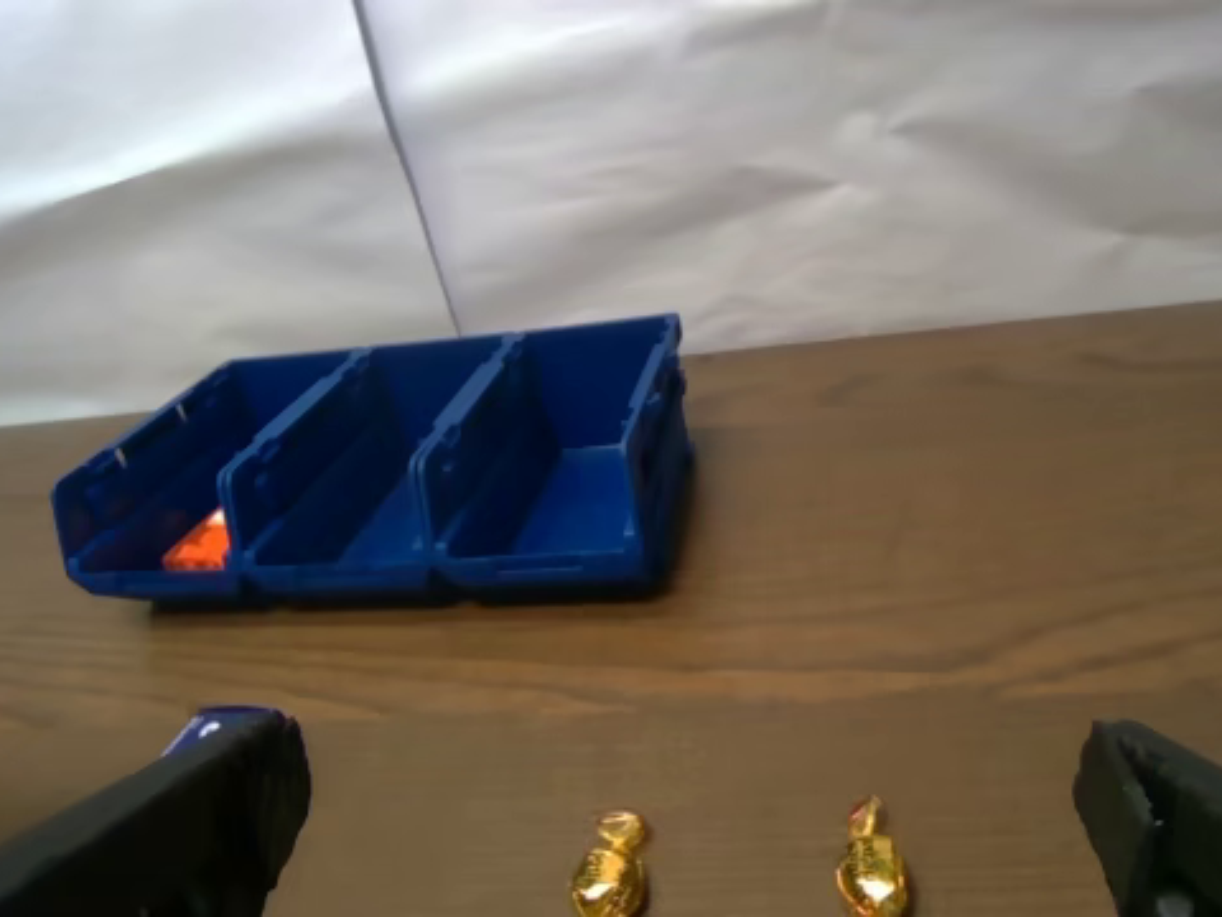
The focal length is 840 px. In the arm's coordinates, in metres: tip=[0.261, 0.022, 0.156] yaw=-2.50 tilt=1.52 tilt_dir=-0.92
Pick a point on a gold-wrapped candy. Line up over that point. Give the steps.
Gold-wrapped candy: pixel (871, 877)
Going straight down, the gripper lands: below the image
Error right in the image: about 0.022 m
Error up in the image: about 0.076 m
Image right, in the arm's axes = (cos(yaw), sin(yaw)) = (cos(-2.50), sin(-2.50)) = (-0.801, -0.598)
Image up, in the arm's axes = (-sin(yaw), cos(yaw)) = (0.598, -0.801)
Move = error right * image right + error up * image up = 0.022 * (-0.801, -0.598) + 0.076 * (0.598, -0.801) = (0.028, -0.074) m
Goal = tip + move = (0.261, 0.022) + (0.028, -0.074) = (0.289, -0.052) m
Distance to move = sqrt(0.028^2 + (-0.074)^2) = 0.079 m
Lined up before the move (within 0.02 m)? 0.079 >= 0.02, so no
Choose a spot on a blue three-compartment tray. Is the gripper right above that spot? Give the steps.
Blue three-compartment tray: pixel (446, 469)
Going straight down, the gripper lands: below the image
Error right in the image: about -0.142 m
Error up in the image: about 0.255 m
Image right, in the arm's axes = (cos(yaw), sin(yaw)) = (cos(-2.50), sin(-2.50)) = (-0.801, -0.598)
Image up, in the arm's axes = (-sin(yaw), cos(yaw)) = (0.598, -0.801)
Move = error right * image right + error up * image up = -0.142 * (-0.801, -0.598) + 0.255 * (0.598, -0.801) = (0.266, -0.119) m
Goal = tip + move = (0.261, 0.022) + (0.266, -0.119) = (0.527, -0.097) m
Distance to move = sqrt(0.266^2 + (-0.119)^2) = 0.291 m
Lined up (within 0.02 m)? 0.291 >= 0.02, so no
